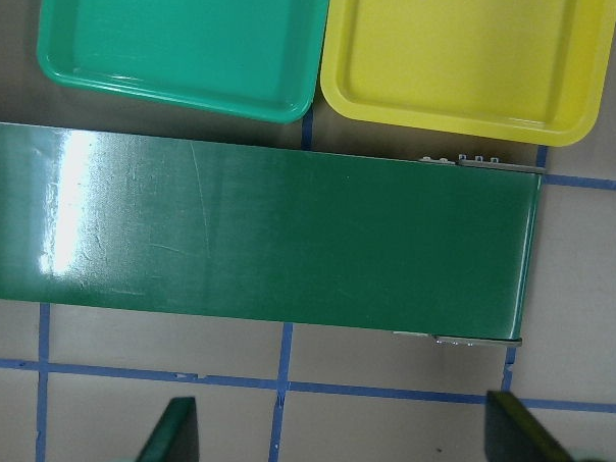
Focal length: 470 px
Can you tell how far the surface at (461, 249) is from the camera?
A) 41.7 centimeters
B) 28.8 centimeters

A)

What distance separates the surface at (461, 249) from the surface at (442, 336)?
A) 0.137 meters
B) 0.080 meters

B)

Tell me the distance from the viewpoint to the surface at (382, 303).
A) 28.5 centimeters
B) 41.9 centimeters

B)

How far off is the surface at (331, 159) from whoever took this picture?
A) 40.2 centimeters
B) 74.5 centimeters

A)

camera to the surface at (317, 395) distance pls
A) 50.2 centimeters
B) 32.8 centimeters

A)

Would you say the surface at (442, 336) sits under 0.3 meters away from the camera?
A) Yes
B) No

B)

